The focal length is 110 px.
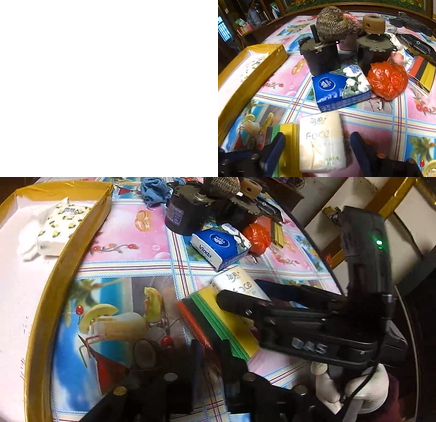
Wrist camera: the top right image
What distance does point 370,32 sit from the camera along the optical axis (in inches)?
6.06

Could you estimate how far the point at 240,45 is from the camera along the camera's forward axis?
63.88 inches

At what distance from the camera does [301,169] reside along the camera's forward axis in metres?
0.102

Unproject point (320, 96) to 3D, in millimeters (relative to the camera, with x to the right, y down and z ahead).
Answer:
(-9, 10, 155)

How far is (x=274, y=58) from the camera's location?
26.6cm

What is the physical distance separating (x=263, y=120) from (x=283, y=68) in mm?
151

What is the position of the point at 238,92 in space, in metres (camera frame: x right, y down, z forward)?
(-0.191, 0.001, 0.191)

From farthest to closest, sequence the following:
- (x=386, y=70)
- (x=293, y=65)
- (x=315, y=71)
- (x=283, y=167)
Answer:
(x=293, y=65) → (x=315, y=71) → (x=386, y=70) → (x=283, y=167)

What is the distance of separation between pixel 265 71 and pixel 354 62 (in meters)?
0.212

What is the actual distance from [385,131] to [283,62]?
301 millimetres

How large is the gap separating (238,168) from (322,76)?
0.531ft

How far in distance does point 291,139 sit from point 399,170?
12.9cm

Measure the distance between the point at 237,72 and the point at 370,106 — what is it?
0.465m

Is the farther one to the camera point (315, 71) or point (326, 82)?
point (315, 71)

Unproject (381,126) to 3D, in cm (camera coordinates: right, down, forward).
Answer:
(8.2, 5.3, 14.6)

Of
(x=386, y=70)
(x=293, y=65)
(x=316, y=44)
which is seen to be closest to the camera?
(x=386, y=70)

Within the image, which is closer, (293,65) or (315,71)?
(315,71)

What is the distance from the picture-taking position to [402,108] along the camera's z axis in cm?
15.5

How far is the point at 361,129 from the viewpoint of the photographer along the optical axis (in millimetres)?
150

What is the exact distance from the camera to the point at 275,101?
215 millimetres

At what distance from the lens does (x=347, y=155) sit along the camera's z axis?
5.11 inches

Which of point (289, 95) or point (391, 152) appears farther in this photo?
point (289, 95)

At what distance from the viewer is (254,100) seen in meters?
0.232
